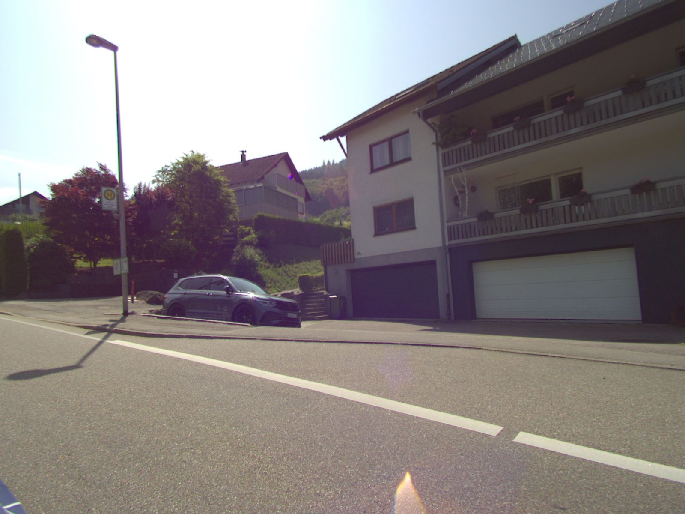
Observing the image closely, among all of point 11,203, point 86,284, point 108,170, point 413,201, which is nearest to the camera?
point 413,201

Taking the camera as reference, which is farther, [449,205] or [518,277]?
[449,205]

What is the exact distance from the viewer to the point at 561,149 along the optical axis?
46.1ft

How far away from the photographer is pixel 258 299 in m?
11.1

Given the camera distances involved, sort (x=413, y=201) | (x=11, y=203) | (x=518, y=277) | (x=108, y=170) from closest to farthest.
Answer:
(x=518, y=277) < (x=413, y=201) < (x=108, y=170) < (x=11, y=203)

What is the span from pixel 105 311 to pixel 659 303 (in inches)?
682

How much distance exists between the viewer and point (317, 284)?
2245 cm

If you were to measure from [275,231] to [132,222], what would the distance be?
1067 centimetres

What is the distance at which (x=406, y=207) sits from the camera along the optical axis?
18.1m

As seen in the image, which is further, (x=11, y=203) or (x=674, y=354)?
(x=11, y=203)

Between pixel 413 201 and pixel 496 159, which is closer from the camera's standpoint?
pixel 496 159

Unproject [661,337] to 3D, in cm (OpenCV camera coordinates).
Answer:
(715, 177, 1009)

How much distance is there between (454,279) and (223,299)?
28.3 ft

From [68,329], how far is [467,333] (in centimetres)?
1053

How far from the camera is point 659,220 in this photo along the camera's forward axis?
1164cm

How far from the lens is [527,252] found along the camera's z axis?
14099 mm

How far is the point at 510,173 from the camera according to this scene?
16.1 metres

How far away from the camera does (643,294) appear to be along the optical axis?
39.9 feet

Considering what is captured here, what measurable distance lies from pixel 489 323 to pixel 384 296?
17.2ft

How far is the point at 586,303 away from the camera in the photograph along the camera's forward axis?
43.3 feet

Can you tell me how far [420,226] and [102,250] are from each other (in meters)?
18.9

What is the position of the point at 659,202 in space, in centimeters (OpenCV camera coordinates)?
(822, -137, 1164)

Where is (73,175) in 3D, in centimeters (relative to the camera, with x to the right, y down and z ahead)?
(-1628, -480, 2489)
